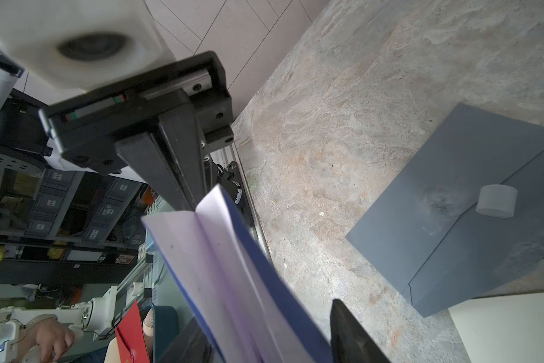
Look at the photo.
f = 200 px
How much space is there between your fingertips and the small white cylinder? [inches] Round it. 11 inches.
